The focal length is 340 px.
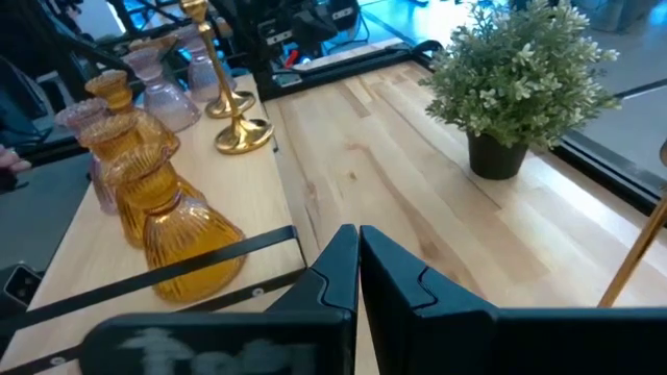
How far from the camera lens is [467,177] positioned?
1.571ft

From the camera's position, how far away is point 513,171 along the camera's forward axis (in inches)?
17.88

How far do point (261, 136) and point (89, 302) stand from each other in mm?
207

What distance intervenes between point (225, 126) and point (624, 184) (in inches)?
18.86

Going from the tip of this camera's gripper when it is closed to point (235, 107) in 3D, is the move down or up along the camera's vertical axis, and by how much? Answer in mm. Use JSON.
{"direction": "up", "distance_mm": 103}

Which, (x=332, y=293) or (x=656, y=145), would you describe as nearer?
(x=332, y=293)

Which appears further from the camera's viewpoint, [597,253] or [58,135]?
[58,135]

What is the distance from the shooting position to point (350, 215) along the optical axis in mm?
464

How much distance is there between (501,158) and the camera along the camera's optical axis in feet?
1.43

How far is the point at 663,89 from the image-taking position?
1928 millimetres

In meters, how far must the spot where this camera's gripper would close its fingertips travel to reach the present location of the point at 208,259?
0.14

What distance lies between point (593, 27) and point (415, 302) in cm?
366.0

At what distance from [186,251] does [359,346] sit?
0.20 meters

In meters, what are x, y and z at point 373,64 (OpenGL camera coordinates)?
(0.105, 0.298, -0.828)

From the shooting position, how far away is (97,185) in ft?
0.99

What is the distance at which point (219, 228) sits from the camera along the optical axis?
0.23m

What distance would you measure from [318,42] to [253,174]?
35.0 cm

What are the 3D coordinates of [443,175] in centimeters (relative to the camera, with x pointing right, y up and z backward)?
(16.4, 1.4, -49.2)

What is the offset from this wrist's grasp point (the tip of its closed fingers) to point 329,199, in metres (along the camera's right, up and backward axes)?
(-0.012, -0.002, -0.388)

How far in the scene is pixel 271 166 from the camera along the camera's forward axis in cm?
31.8

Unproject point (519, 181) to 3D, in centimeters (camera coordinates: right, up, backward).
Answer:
(25.6, 0.5, -45.5)

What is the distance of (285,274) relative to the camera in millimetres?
223

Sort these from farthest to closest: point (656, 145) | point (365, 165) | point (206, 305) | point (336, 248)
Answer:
point (656, 145), point (365, 165), point (206, 305), point (336, 248)

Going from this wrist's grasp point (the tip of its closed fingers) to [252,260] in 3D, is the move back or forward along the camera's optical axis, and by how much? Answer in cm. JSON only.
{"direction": "forward", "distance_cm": 12.7}

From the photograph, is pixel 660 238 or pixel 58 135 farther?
pixel 58 135

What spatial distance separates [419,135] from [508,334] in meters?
0.57

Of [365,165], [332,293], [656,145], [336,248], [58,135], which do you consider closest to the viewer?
[332,293]
